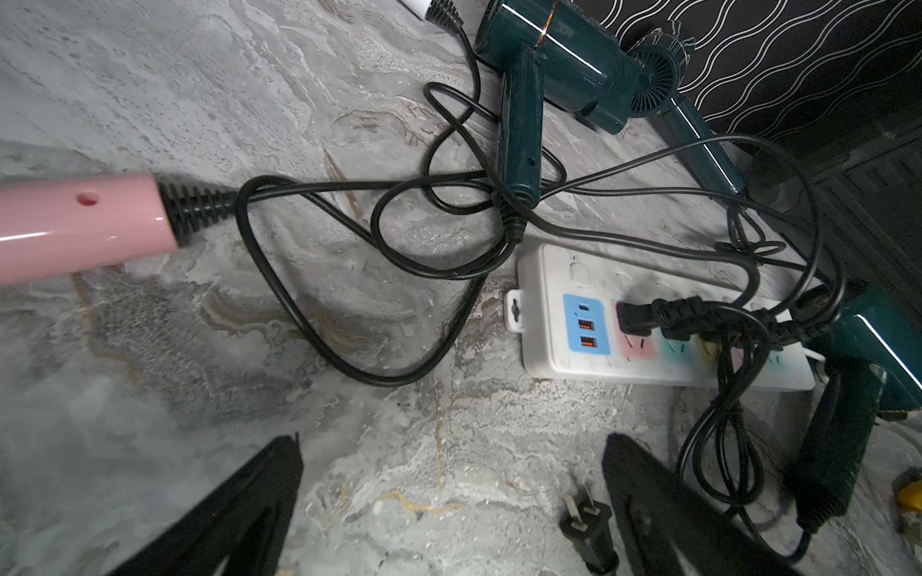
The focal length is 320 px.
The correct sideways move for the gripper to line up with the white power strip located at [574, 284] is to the right.
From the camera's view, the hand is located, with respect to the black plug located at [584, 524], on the left.
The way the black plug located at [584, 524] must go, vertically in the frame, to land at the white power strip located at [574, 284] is up.
